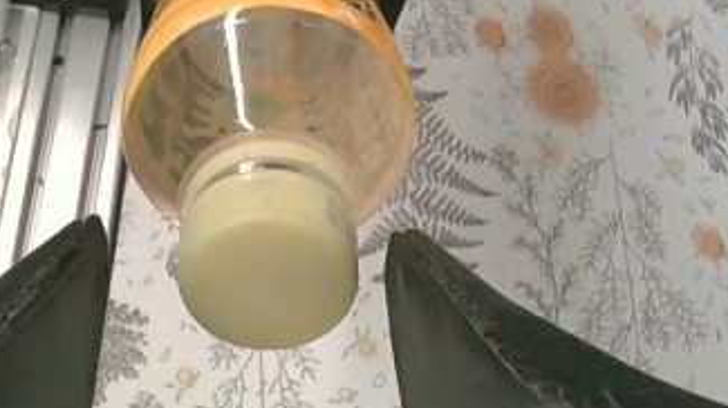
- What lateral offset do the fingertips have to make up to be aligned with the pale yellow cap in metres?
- 0.004 meters to the right
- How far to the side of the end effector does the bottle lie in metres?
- 0.004 meters to the right
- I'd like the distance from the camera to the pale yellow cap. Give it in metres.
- 0.141 meters
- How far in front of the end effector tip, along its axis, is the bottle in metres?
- 0.024 meters
